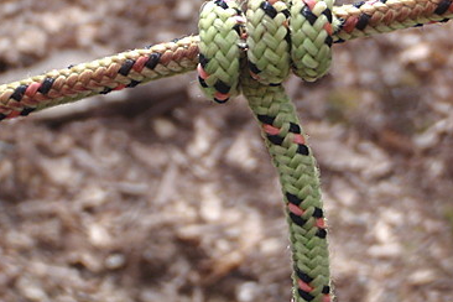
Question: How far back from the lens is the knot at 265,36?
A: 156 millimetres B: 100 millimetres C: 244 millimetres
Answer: B: 100 millimetres

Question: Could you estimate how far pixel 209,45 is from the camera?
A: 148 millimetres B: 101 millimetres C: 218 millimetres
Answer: B: 101 millimetres

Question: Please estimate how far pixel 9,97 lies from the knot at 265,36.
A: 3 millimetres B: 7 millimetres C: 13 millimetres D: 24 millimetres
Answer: D: 24 millimetres

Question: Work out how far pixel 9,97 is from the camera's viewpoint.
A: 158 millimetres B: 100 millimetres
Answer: B: 100 millimetres

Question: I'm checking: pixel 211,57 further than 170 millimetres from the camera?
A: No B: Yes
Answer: A: No

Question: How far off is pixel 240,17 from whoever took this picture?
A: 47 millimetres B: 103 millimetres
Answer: B: 103 millimetres

